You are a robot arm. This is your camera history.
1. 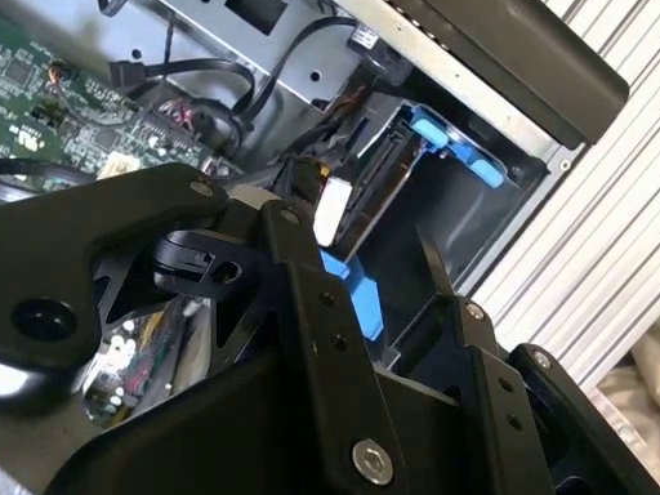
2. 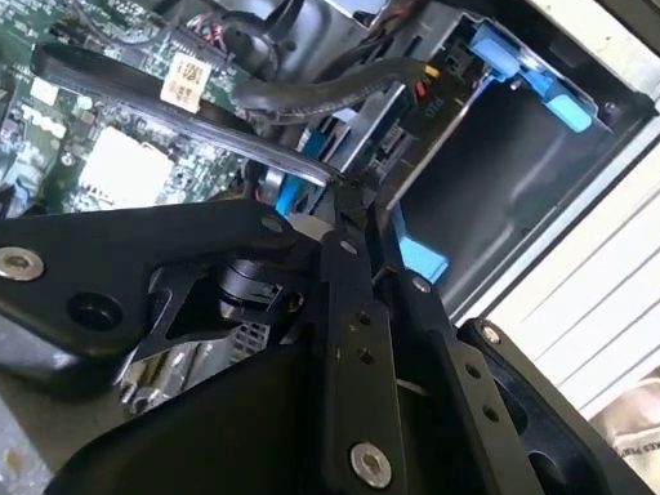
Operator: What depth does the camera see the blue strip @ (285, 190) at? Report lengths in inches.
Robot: 8.8 inches
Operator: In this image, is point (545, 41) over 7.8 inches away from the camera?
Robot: nope
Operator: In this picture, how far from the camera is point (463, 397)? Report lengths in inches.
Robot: 3.2 inches
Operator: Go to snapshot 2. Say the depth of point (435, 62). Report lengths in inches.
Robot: 6.3 inches
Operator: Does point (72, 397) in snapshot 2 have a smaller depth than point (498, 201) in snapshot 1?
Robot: yep
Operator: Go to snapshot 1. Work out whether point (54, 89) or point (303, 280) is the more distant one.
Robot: point (54, 89)
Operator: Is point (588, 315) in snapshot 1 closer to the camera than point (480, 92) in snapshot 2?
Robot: nope
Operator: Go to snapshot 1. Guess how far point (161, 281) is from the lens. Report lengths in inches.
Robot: 3.9 inches
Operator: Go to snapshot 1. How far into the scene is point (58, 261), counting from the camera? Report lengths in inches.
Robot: 2.8 inches
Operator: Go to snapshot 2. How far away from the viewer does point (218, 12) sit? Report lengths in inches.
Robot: 10.6 inches
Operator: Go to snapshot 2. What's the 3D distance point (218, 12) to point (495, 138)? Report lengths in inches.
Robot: 6.3 inches
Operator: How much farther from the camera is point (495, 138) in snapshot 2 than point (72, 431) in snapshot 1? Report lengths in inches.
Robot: 7.2 inches
